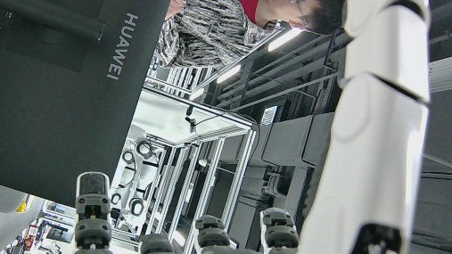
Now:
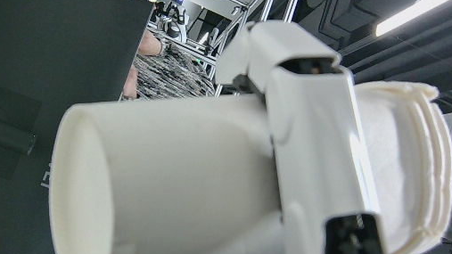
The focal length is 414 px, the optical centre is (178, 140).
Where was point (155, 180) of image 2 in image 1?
out of view
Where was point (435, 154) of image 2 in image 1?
out of view
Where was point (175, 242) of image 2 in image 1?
out of view
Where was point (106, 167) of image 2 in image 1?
out of view
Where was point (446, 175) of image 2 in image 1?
out of view
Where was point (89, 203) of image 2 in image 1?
out of view
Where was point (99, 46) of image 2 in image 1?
out of view
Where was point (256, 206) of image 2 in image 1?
out of view
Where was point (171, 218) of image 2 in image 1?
out of view
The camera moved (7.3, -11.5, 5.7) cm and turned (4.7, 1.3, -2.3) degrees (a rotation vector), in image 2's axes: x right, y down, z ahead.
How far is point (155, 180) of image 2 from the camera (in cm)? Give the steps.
Match in image 1: out of view, so can't triangulate
Depth by eye ≈ 9.2 cm
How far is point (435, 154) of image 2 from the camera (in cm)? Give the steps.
Match in image 1: out of view, so can't triangulate
Depth by eye ≈ 11.4 cm
